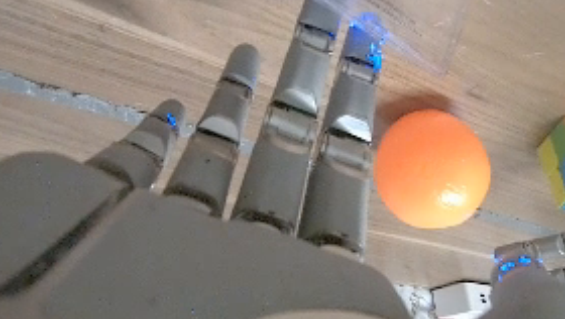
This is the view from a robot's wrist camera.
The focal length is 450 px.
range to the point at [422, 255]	641 mm.
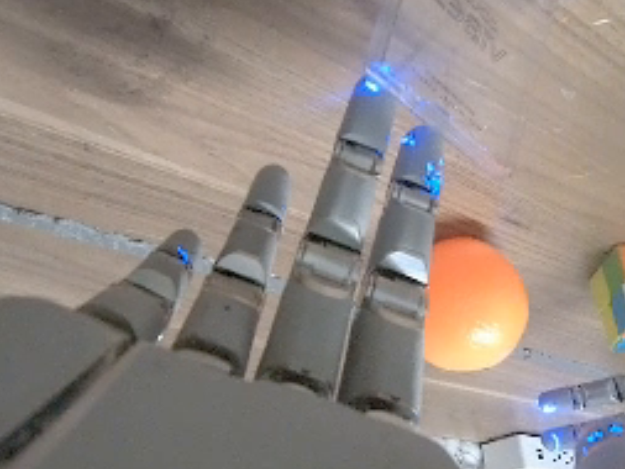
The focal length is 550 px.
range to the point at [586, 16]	212 mm.
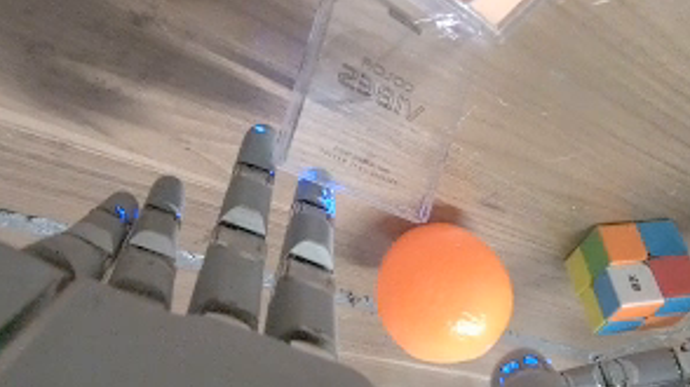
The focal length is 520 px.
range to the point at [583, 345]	592 mm.
